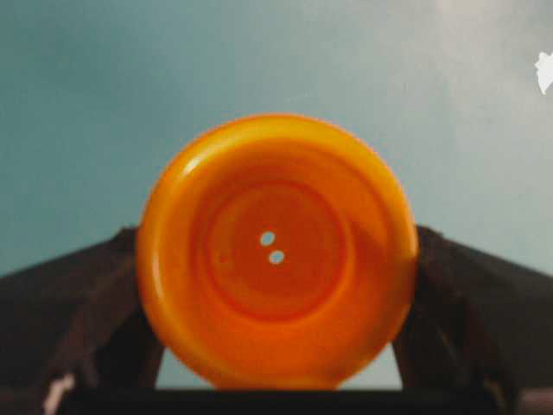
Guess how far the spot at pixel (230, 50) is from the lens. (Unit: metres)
0.348m

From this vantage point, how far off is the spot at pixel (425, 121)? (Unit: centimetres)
35.6cm

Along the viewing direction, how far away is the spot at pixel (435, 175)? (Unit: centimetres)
35.5cm

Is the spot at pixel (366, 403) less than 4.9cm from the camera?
no

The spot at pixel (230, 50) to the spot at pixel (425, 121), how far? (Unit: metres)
0.134m

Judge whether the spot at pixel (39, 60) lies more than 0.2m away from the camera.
yes

